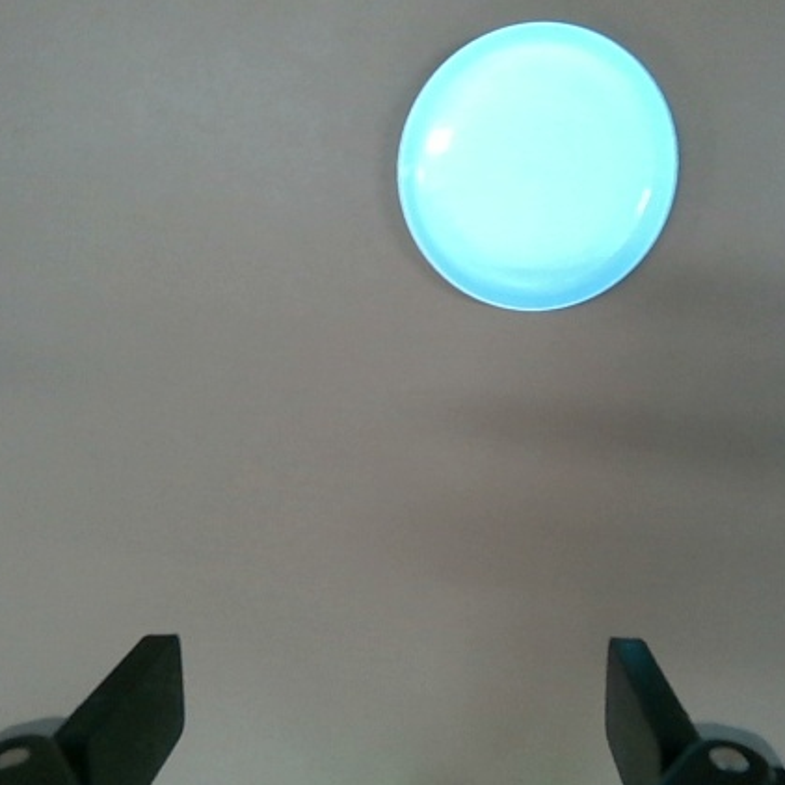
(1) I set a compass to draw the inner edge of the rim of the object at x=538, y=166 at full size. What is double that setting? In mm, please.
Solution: 174
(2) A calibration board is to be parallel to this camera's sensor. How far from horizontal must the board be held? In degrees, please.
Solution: 17
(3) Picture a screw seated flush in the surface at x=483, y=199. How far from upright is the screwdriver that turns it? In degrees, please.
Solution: 1
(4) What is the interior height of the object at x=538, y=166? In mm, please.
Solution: 10
